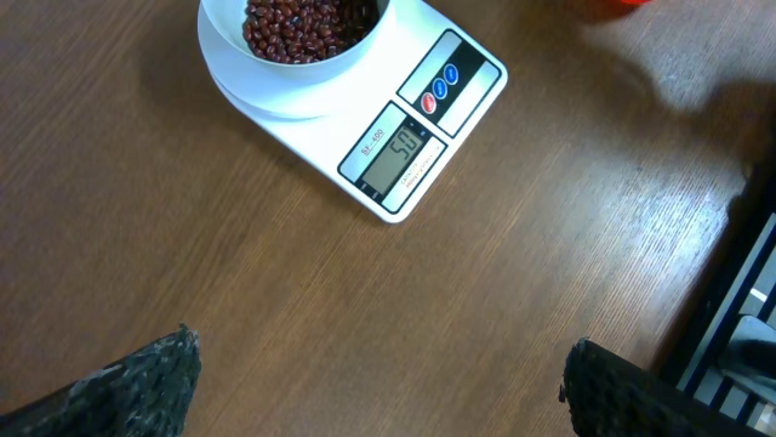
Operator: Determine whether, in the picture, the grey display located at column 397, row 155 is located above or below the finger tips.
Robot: In the picture, the grey display located at column 397, row 155 is above the finger tips.
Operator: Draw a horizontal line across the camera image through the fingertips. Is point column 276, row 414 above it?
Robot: No.
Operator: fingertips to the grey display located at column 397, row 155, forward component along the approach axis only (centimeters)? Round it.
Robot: For the fingertips to be even with the grey display located at column 397, row 155, the arm must advance 21 cm.
